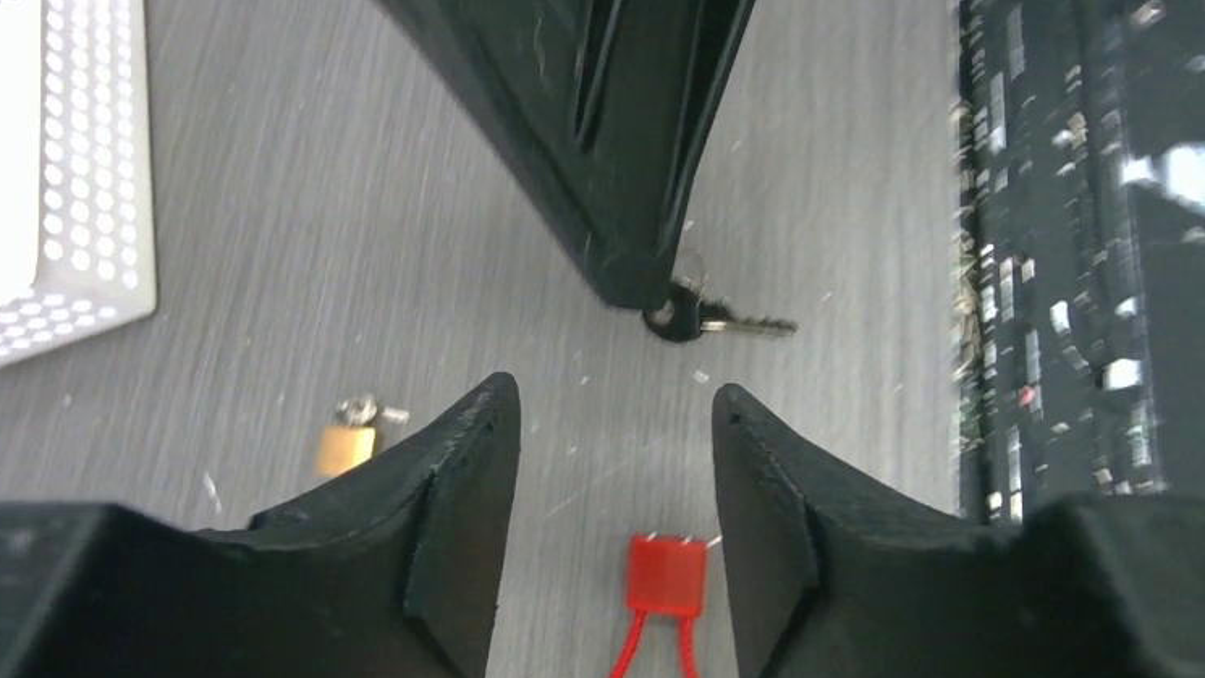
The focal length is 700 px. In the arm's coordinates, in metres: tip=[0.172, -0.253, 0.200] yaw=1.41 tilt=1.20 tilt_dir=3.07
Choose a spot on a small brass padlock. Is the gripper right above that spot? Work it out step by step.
Small brass padlock: pixel (348, 445)
Going straight down, the gripper lands at: (710, 474)
Offset right in the image ~ -0.180 m
Offset up in the image ~ 0.016 m
Image right, in the arm's axes = (cos(yaw), sin(yaw)) = (cos(1.41), sin(1.41)) = (0.160, 0.987)
Image up, in the arm's axes = (-sin(yaw), cos(yaw)) = (-0.987, 0.160)
Move = offset right * image right + offset up * image up = -0.180 * (0.160, 0.987) + 0.016 * (-0.987, 0.160) = (-0.045, -0.175) m
New position = tip + move = (0.172, -0.253) + (-0.045, -0.175) = (0.127, -0.428) m
Length of the move = sqrt((-0.045)**2 + (-0.175)**2) = 0.181 m
Lined up (within 0.02 m)? 0.181 >= 0.02, so no
